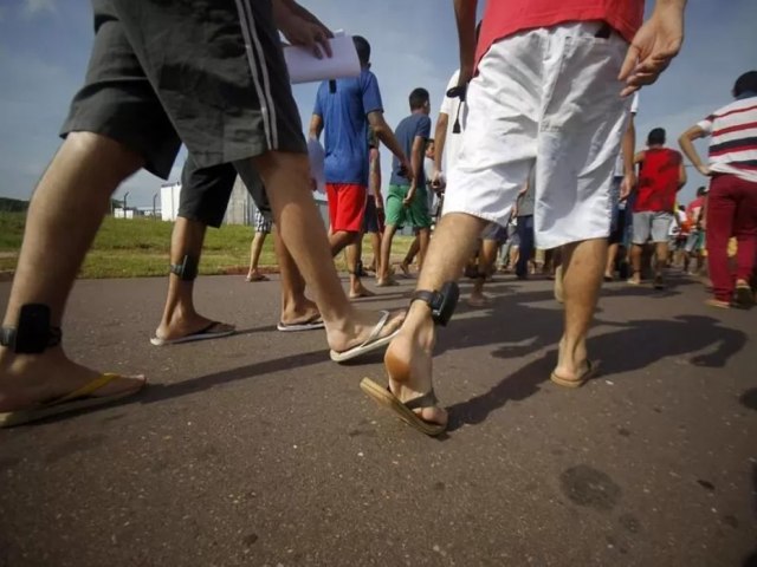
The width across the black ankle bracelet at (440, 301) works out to 0.087 m.
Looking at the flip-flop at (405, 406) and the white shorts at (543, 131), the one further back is the white shorts.
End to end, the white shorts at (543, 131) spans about 0.469 m.
